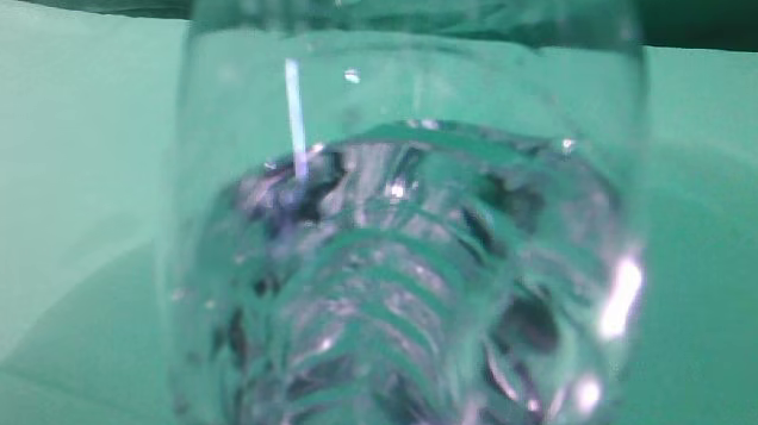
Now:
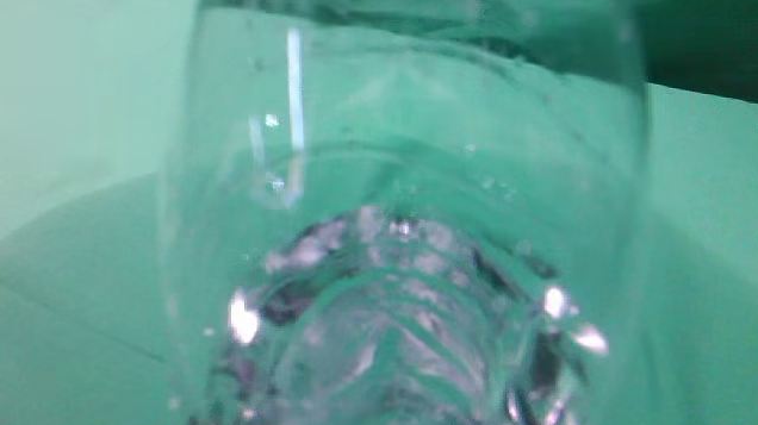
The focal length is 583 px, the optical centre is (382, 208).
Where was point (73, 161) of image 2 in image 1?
[90, 218]
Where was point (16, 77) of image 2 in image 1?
[2, 133]
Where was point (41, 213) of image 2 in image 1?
[66, 286]
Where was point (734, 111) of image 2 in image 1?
out of view
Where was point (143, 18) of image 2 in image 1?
[131, 52]
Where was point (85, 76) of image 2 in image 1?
[81, 122]
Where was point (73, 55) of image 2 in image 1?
[61, 101]
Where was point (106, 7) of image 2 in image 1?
[87, 46]
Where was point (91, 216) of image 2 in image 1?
[127, 280]
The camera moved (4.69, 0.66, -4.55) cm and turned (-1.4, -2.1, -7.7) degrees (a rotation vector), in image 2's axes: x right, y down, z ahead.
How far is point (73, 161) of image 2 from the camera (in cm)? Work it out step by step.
Match in image 1: (90, 218)
Lens distortion: small
Corrected for the turn = (90, 218) rotated by (1.4, 2.1, 7.7) degrees = (118, 167)
Disparity in x = 118 − 73 = 45 px
Pixels from centre = 118 − 382 = -264 px
Depth = (focal length × move right − pixels from centre × move ahead) / disparity = (583 × 4.69 − (-264) × (-4.55)) / 45 = (2734.27 − 1201.2) / 45 = 1533.07 / 45 = 34.1 cm
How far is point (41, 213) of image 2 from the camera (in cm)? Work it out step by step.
Match in image 1: (66, 286)
Lens distortion: small
Corrected for the turn = (66, 286) rotated by (1.4, 2.1, 7.7) degrees = (87, 230)
Disparity in x = 87 − 41 = 46 px
Pixels from centre = 87 − 382 = -295 px
Depth = (focal length × move right − pixels from centre × move ahead) / disparity = (583 × 4.69 − (-295) × (-4.55)) / 46 = (2734.27 − 1342.25) / 46 = 1392.02 / 46 = 30.3 cm
